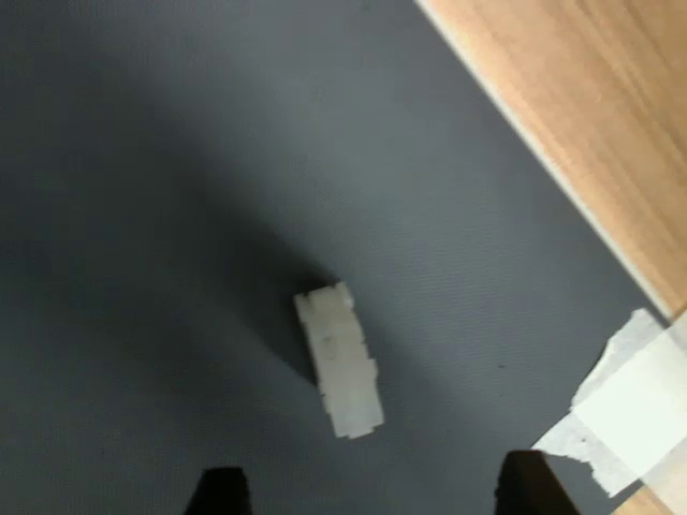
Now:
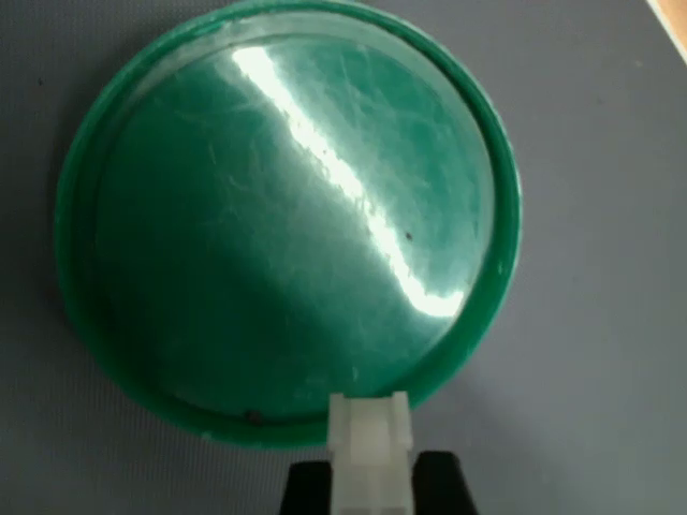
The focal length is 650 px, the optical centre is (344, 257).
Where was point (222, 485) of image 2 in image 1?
out of view
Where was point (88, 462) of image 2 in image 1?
out of view
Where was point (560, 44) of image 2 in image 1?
out of view
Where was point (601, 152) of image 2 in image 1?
out of view
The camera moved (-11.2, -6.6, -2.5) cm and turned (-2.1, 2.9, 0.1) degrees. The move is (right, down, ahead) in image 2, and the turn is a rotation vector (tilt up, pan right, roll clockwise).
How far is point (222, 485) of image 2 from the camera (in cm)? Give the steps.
In image 1: out of view, so can't triangulate
Depth by eye ≈ 15.7 cm
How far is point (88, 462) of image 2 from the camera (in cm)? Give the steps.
In image 1: out of view, so can't triangulate
Depth by eye ≈ 15.0 cm
